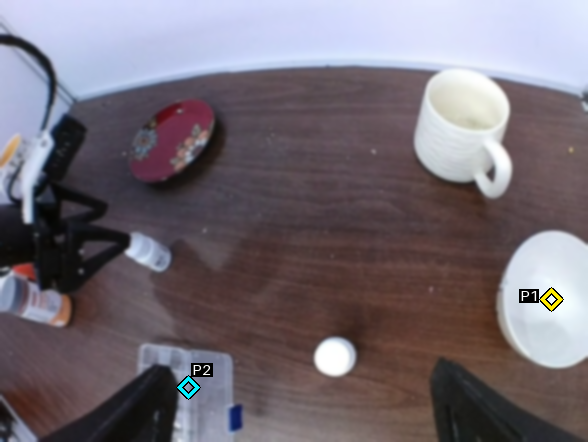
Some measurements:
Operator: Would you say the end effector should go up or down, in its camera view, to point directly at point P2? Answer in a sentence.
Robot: For pointing at point P2, the required shift in the wrist image is down.
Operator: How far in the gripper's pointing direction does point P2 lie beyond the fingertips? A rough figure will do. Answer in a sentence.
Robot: Counting only the direction the gripper points, point P2 is ahead of the jaw tips by 0.13m.
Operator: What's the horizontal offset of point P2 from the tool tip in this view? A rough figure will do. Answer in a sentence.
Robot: The side offset from the fingertips to point P2 works out to 0.12m to the left.
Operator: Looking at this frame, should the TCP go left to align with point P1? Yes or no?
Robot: No.
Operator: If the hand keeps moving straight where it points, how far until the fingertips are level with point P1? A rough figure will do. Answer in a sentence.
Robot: To be level with point P1, the gripper must still advance 0.12m.
